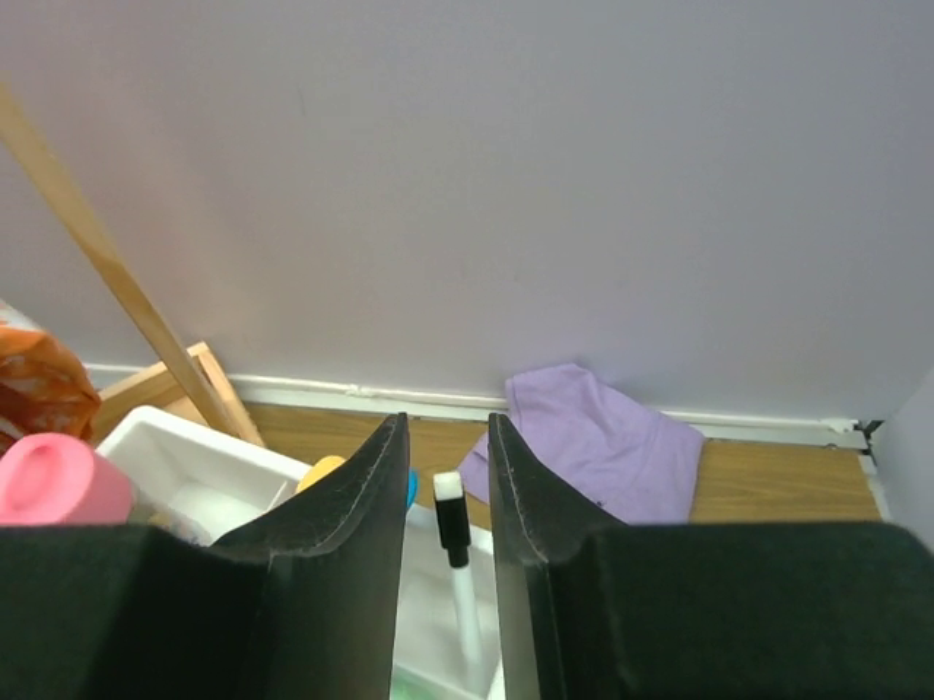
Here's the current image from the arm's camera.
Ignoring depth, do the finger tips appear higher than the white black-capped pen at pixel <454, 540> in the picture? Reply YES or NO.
YES
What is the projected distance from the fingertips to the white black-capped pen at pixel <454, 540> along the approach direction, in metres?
0.013 metres
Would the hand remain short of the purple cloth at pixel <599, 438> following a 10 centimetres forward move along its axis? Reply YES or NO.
YES
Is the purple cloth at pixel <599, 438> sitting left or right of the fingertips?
right
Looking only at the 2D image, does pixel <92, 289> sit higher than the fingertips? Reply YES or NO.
YES
